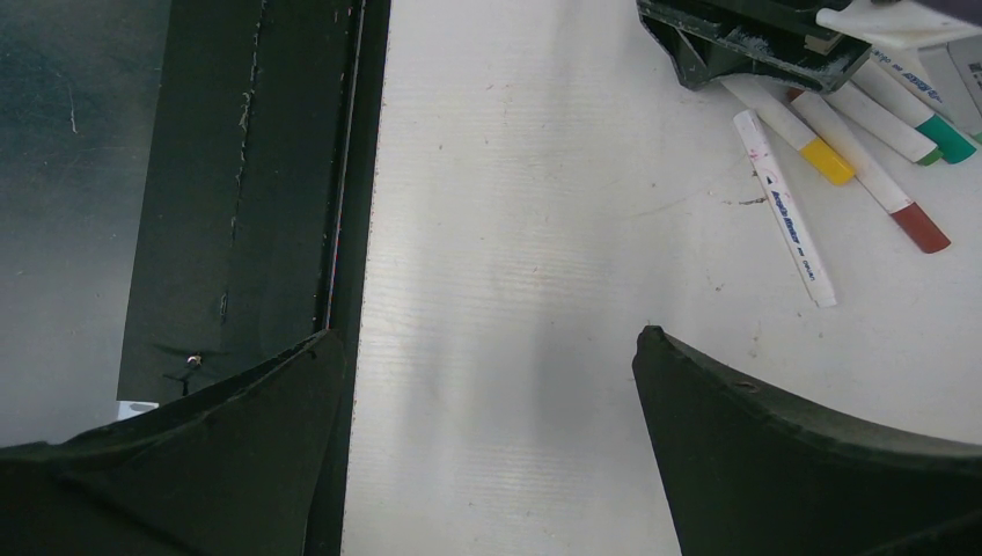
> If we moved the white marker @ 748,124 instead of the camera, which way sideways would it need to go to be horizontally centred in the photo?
Left.
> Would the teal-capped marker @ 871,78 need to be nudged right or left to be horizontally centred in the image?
Left.
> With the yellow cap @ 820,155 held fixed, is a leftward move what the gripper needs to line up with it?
No.
